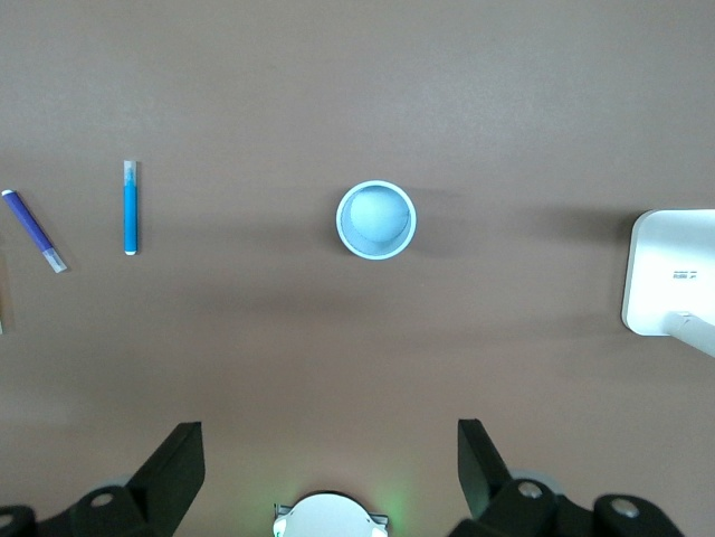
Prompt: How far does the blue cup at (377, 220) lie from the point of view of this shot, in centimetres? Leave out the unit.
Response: 58

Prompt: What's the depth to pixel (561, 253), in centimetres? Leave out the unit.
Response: 58

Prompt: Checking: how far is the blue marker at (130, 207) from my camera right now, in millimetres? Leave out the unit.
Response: 598

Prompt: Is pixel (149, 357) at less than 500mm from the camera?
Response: Nope.

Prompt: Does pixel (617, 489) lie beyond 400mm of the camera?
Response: Yep.

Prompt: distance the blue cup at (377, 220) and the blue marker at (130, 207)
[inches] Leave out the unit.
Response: 14

